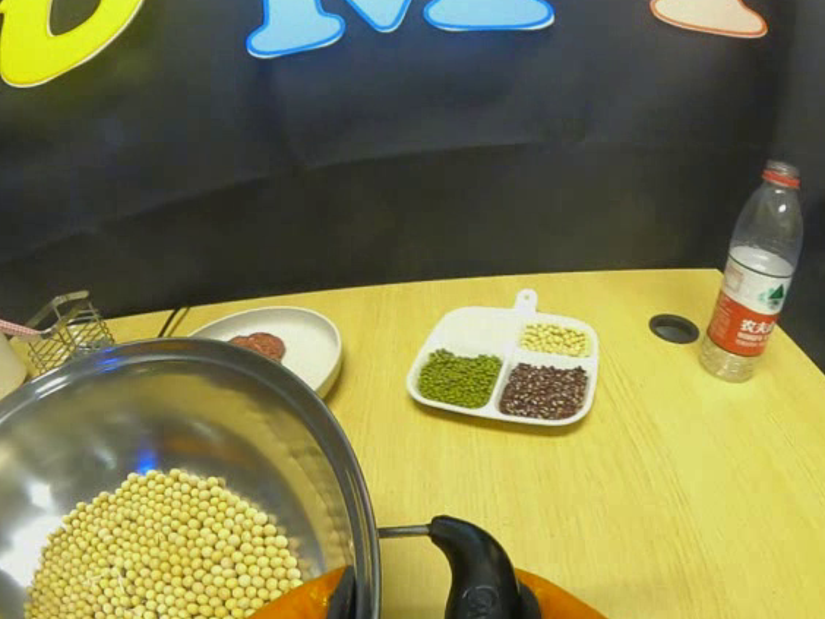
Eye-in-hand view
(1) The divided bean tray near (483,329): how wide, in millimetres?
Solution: 166 millimetres
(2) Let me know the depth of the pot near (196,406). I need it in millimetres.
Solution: 220 millimetres
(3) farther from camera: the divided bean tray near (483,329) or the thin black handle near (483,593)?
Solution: the divided bean tray
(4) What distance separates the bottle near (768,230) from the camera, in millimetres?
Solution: 289 millimetres
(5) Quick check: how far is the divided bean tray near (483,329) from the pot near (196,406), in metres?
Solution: 0.310 metres
